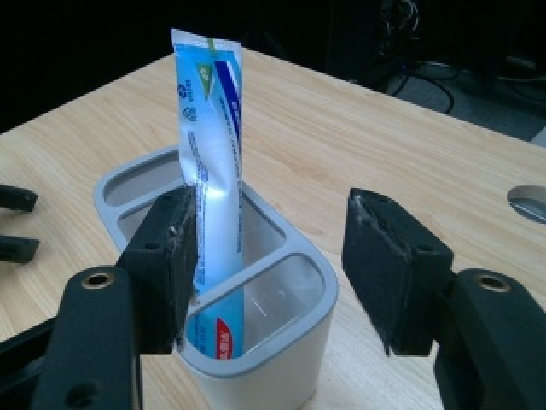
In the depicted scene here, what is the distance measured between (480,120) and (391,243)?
5.642 ft

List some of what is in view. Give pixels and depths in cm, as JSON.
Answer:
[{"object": "tube", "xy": [210, 128], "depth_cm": 16.9}, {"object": "holder", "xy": [268, 380], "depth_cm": 16.2}]

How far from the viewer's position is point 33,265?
0.311 meters

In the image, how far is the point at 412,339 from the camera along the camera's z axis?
0.081 metres

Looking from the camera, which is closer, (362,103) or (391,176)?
(391,176)

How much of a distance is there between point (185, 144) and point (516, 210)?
320mm

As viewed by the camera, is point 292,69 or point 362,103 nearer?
point 362,103

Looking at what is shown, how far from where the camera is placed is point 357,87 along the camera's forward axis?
0.497 metres

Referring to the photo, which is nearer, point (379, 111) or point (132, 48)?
point (379, 111)

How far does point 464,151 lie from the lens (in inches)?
15.71

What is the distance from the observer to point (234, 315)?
196 mm

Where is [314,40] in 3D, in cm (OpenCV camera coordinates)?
(13.6, -54.8, 124.7)

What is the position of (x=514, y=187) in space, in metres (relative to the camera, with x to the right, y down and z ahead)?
(0.221, -0.017, 0.360)

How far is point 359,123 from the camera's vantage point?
0.440 metres

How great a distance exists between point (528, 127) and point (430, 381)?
5.277 feet

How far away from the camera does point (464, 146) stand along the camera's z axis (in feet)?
1.328

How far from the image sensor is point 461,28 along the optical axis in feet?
5.440

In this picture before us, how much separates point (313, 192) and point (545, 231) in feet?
0.634
